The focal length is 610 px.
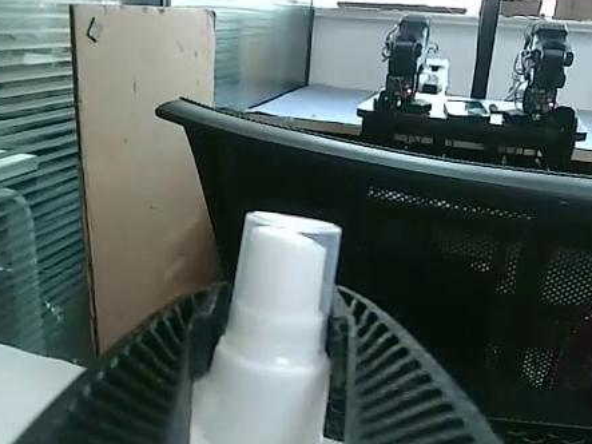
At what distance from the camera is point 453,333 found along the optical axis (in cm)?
60.1

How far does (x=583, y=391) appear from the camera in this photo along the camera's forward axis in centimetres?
58.2

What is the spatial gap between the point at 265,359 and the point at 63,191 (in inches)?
38.82

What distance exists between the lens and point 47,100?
96.2 centimetres

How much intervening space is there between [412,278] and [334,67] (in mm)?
1724

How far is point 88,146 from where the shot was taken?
871mm

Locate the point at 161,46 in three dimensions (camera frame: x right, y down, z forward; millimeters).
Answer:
(-225, -293, 998)

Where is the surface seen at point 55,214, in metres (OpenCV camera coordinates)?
(-0.406, -0.012, 1.011)

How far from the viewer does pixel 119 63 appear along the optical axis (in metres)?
0.906

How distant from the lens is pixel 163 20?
99.3 centimetres

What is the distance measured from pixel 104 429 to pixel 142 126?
94.4cm

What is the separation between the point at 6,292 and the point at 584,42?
6.023ft

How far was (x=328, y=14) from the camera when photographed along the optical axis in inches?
84.85

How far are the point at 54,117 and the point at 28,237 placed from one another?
20.1 cm

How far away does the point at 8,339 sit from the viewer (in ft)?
3.138

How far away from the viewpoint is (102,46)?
86.3cm

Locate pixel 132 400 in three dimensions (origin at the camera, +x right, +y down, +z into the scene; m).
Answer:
(-0.026, 0.029, 0.098)

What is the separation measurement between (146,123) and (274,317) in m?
0.928
